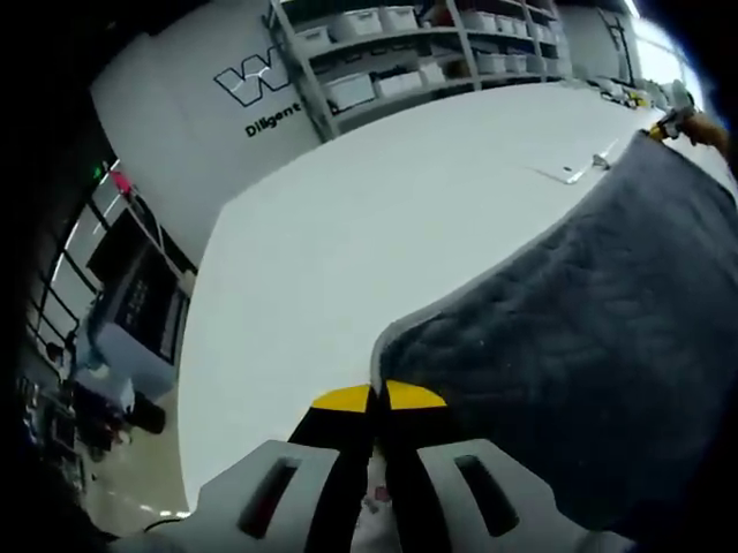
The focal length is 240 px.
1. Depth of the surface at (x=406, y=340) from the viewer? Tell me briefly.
Approximately 12.9cm.
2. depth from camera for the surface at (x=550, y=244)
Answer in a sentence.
I'd estimate 14.4cm.
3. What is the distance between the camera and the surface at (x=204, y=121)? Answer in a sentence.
It's roughly 141.7cm from the lens.
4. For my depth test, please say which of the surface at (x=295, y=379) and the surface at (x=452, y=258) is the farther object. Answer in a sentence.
That's the surface at (x=452, y=258).
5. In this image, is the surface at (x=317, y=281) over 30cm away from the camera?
no
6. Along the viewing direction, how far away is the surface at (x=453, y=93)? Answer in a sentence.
It's about 206.9cm away.
